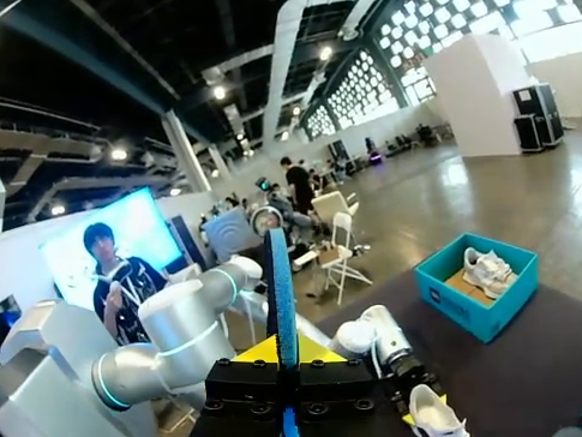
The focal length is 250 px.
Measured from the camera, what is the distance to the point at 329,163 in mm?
8013

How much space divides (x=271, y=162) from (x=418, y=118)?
483.9 centimetres

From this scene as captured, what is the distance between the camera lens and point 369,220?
4499 millimetres

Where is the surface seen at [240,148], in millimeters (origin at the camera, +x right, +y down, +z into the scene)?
(-1605, -2274, 7802)

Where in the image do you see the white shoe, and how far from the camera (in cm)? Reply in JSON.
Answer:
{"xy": [444, 433], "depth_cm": 29.0}

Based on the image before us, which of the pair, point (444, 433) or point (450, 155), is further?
point (450, 155)

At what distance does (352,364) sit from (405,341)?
626mm

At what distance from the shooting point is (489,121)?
3972 millimetres

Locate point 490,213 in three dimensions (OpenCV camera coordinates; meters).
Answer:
(2.569, -0.141, 2.524)

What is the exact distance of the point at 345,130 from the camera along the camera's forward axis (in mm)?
7928

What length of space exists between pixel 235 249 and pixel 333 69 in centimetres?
727.0

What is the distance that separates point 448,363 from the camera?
20.59 inches

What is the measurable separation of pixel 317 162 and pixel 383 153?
7.414 ft

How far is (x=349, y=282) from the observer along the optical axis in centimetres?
280.4

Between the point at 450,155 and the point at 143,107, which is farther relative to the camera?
the point at 450,155

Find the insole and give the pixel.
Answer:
(282, 289)

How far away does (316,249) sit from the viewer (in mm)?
2600

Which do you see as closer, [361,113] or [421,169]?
[421,169]

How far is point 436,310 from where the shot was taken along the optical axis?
0.750m
